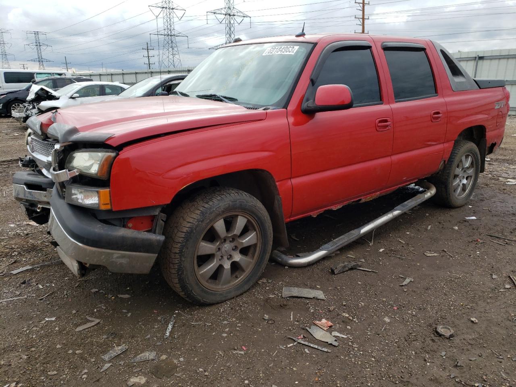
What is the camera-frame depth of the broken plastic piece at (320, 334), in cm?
251.0
